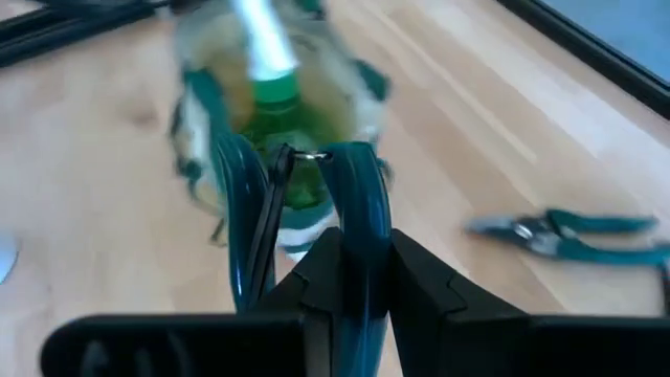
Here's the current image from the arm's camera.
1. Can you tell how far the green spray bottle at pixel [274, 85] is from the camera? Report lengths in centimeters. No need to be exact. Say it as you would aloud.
Twenty-three centimetres.
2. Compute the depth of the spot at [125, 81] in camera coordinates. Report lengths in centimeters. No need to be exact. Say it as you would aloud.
Forty-three centimetres.
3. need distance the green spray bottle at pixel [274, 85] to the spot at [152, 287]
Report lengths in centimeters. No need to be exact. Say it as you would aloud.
Twenty-one centimetres.
